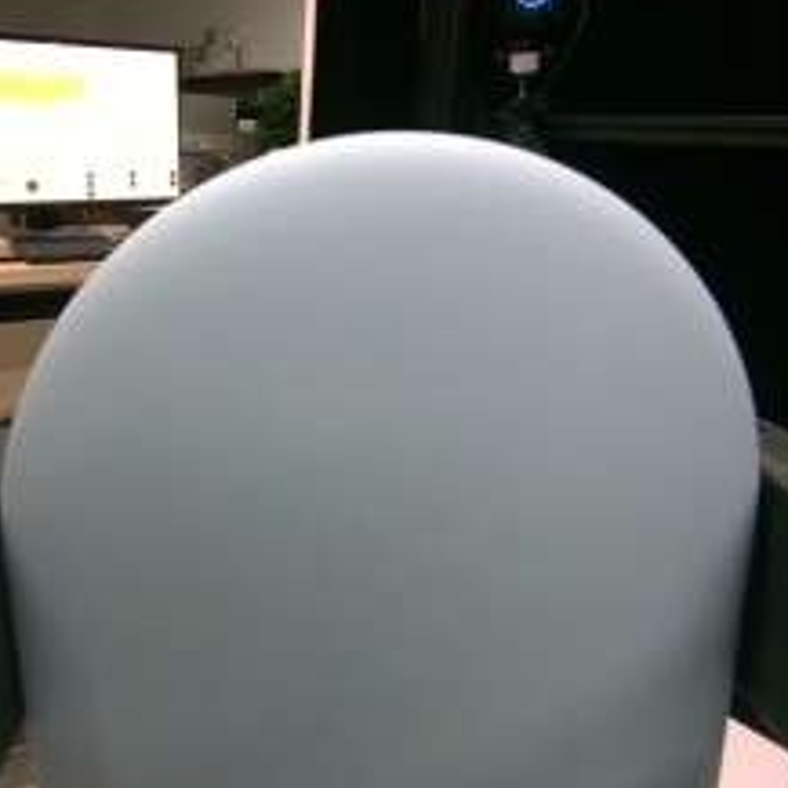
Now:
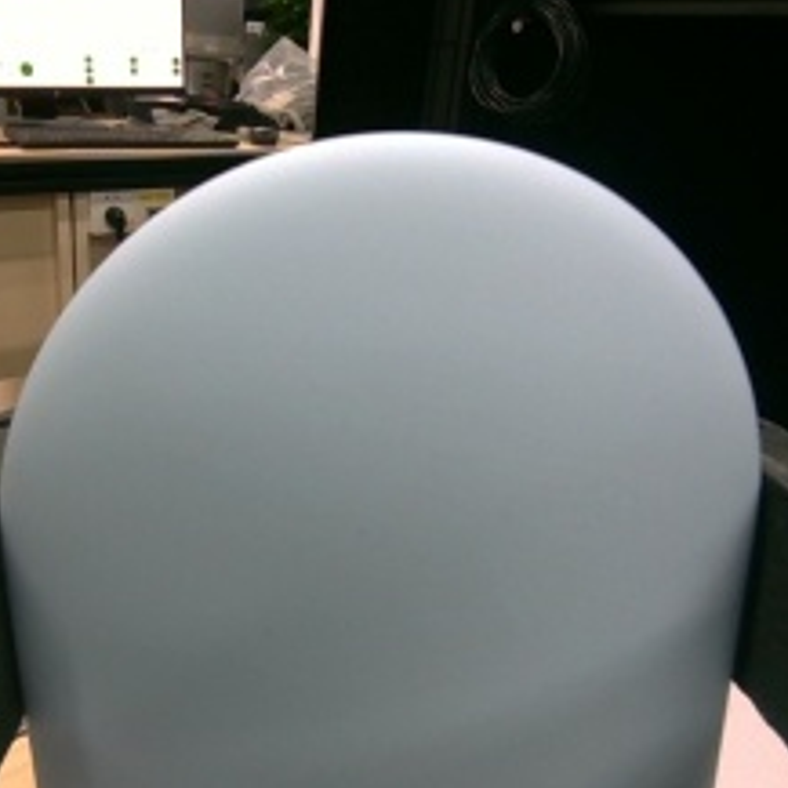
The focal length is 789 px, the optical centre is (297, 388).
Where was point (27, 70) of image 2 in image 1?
[32, 187]
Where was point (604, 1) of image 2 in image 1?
[566, 129]
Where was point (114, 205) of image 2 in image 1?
hidden
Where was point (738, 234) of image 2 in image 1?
hidden
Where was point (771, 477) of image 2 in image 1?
on the gripper
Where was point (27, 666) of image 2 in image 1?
on the gripper
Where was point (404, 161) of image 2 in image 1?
on the gripper
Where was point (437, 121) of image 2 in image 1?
hidden
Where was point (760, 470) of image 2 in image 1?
on the gripper
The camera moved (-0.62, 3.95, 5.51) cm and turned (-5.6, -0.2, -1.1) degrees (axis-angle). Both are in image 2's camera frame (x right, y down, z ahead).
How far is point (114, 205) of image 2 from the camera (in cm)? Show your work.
Same point in image 1: hidden, so can't triangulate
Depth ≈ 151.4 cm
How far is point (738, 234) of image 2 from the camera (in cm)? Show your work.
Same point in image 1: hidden, so can't triangulate
Depth ≈ 101.5 cm
